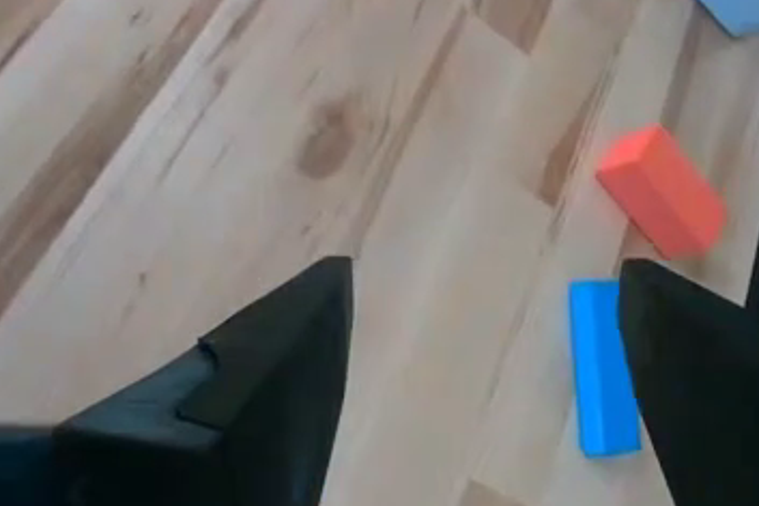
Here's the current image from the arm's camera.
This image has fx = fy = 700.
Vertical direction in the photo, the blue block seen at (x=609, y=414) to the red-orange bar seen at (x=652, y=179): up.
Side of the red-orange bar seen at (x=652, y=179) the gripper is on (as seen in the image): left
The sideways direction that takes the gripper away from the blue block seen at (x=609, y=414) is left.
